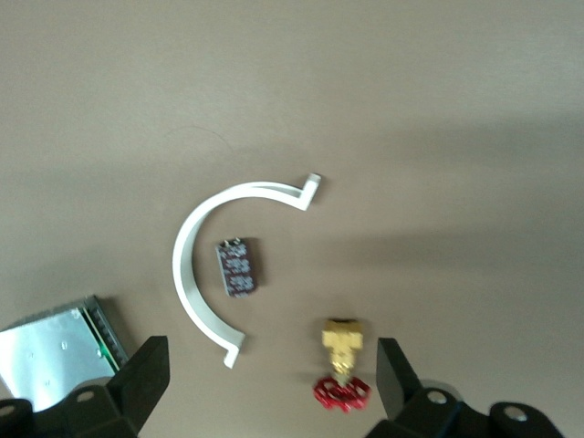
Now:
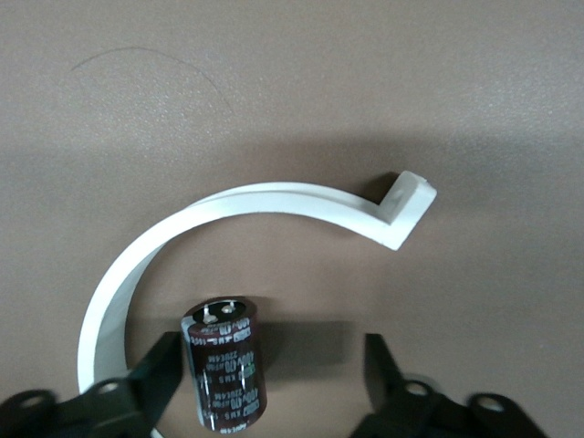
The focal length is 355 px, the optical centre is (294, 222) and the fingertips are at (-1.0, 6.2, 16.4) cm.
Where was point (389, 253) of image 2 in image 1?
[303, 212]
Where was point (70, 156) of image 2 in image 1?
[163, 176]
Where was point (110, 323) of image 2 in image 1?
[185, 251]
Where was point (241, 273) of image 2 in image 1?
[243, 226]
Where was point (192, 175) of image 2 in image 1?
[217, 181]
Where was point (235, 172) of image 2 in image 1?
[236, 178]
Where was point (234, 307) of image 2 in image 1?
[239, 241]
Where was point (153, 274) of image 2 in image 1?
[203, 228]
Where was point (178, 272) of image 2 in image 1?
[214, 227]
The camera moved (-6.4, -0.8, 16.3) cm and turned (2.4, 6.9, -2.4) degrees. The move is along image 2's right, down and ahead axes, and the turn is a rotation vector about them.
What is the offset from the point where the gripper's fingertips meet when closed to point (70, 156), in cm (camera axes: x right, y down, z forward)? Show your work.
Same point in image 1: (163, 176)
Lens distortion: small
Without the rotation = (163, 176) rotated by (-2.4, -6.9, 2.4) degrees = (115, 182)
Disparity in x = 115 − 70 = 45 px
Pixels from centre = 115 − 294 = -179 px
Depth = (focal length × move right − pixels from centre × move ahead) ÷ disparity = (355 × (-6.4) − (-179) × 16.3) ÷ 45 = (-2272 − (-2917.7)) ÷ 45 = 645.7 ÷ 45 = 14.3 cm
Right of the camera = (x − centre x) × depth ÷ focal length = (70 − 294) × 14.3 ÷ 355 = -9.0 cm
Down from the camera = (y − centre y) × depth ÷ focal length = (156 − 222) × 14.3 ÷ 355 = -2.7 cm
From the fingertips = (right, down, depth) − fingertips = (-9.0, -2.7, 14.3) − (-1.0, 6.2, 16.4) = (-8.0, -8.9, -2.1) cm
Between the fingers? no
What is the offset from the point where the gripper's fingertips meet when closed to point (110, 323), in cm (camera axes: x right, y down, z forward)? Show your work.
Same point in image 1: (185, 251)
Lens distortion: small
Without the rotation = (185, 251) rotated by (-2.4, -6.9, 2.4) degrees = (134, 262)
Disparity in y = 262 − 323 = -61 px
Pixels from centre = 262 − 222 = 40 px
Depth = (focal length × move down − pixels from centre × move ahead) ÷ disparity = (355 × (-0.8) − 40 × 16.3) ÷ (-61) = (-284 − 652) ÷ (-61) = -936 ÷ (-61) = 15.3 cm
Right of the camera = (x − centre x) × depth ÷ focal length = (110 − 294) × 15.3 ÷ 355 = -7.9 cm
Down from the camera = (y − centre y) × depth ÷ focal length = (323 − 222) × 15.3 ÷ 355 = 4.4 cm
From the fingertips = (right, down, depth) − fingertips = (-7.9, 4.4, 15.3) − (-1.0, 6.2, 16.4) = (-6.9, -1.8, -1.1) cm
Between the fingers? no
